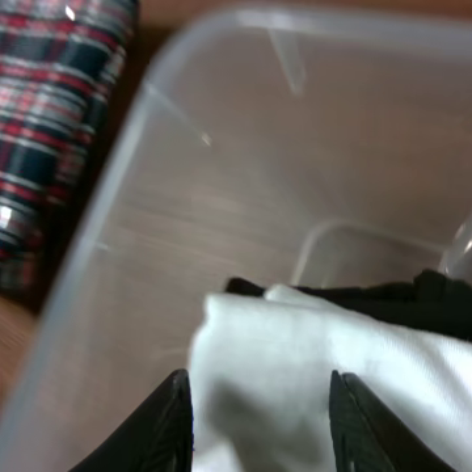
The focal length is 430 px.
Quick one: lateral offset from the jaws to the black garment seen at (437, 306)? [centimeters] Use a full sentence.
=> For the fingers to line up with the black garment seen at (437, 306), the hand should shift 5 cm to the right.
Teleop check — nudging the hand 2 cm forward, would it still be short of the black garment seen at (437, 306)? Write 1 for yes and 0 for no.
=> 1
